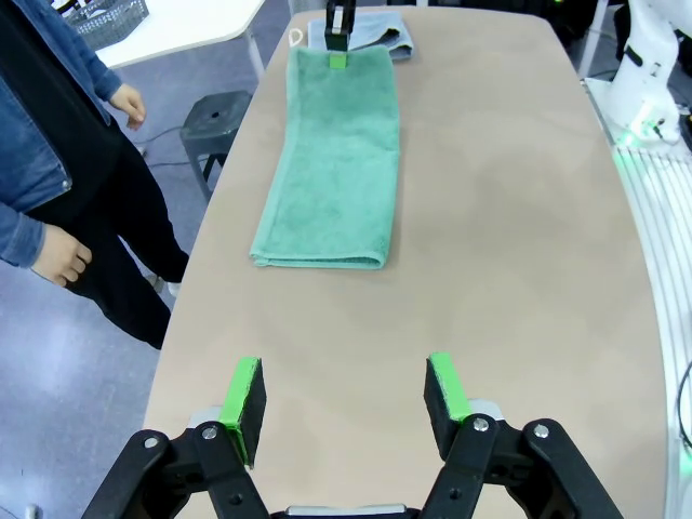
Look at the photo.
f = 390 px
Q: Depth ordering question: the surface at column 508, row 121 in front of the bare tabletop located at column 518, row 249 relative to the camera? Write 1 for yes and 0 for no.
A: 0
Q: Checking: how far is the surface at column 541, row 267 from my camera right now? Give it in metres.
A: About 0.42 metres.
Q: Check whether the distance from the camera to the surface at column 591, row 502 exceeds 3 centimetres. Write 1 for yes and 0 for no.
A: 1
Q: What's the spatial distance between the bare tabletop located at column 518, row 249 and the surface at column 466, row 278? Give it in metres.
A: Estimated: 0.08 metres.
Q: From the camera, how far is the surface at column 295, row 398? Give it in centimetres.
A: Maybe 39 centimetres.
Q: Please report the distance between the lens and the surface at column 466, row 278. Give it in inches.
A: Depth: 17 inches.
